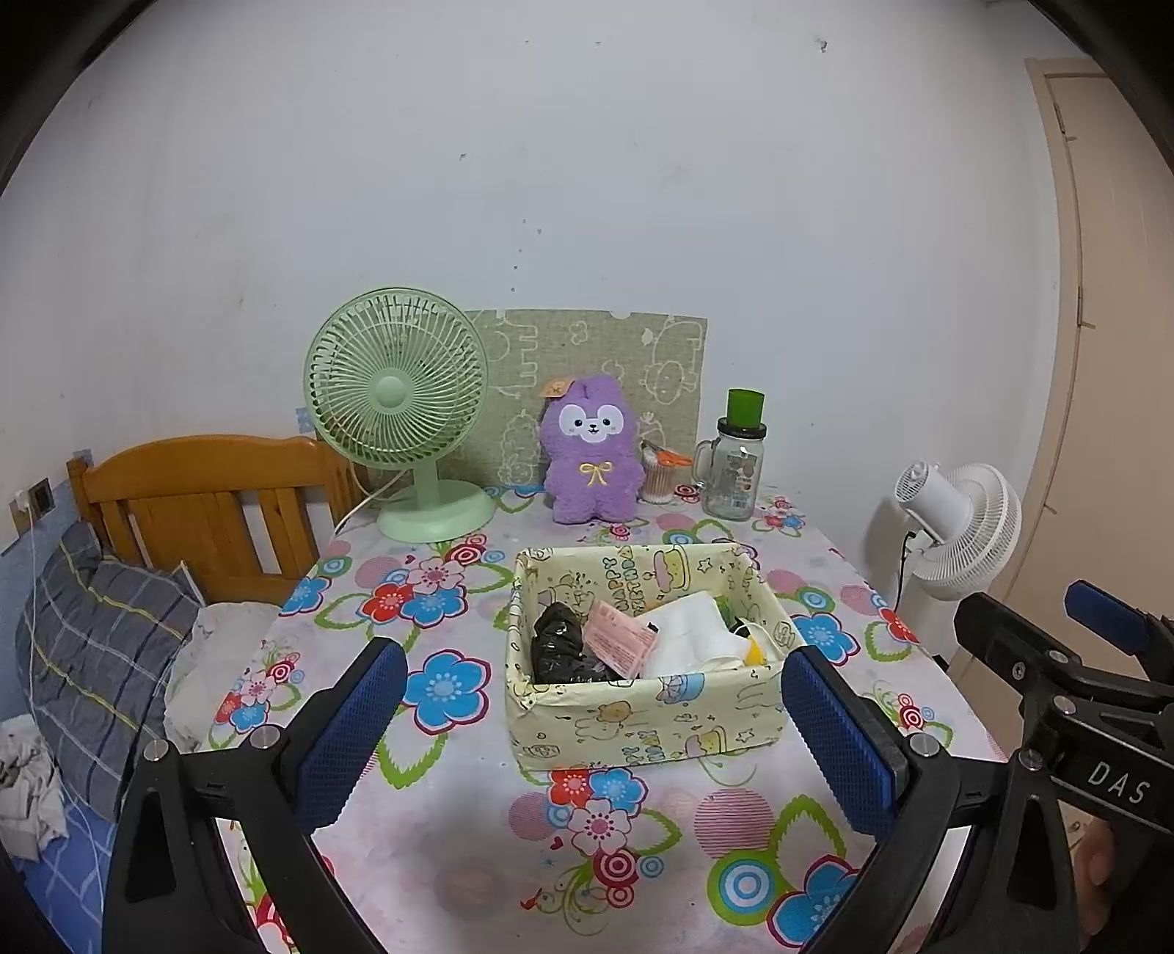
Operator: To touch the purple plush rabbit and then the green desk fan, should the gripper travel to the right or left?
[A] left
[B] right
Robot: A
Operator: The green desk fan would vanish from the frame earliest under a pan in which direction, left or right?
[A] right
[B] left
Robot: A
Operator: Moving sideways at a steady speed, the wooden bed headboard near column 226, row 465 would exit the picture quickest by heading which way, right or left?
[A] left
[B] right
Robot: A
Operator: Would pulling the wooden bed headboard near column 226, row 465 to the right bring it closer to the centre of the photo?
[A] yes
[B] no
Robot: A
